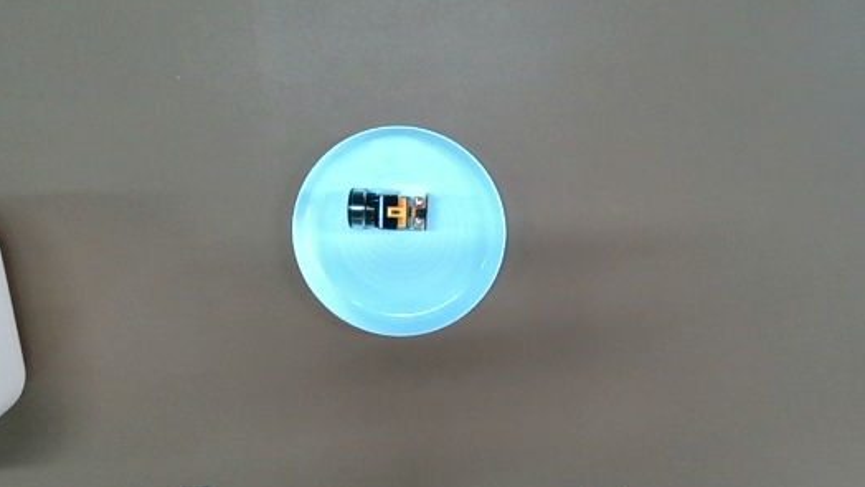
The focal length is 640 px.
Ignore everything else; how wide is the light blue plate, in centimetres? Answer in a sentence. The light blue plate is approximately 18.5 cm in width.
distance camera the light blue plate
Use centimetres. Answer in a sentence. Along the camera's viewing axis, the light blue plate is 58.2 cm out.
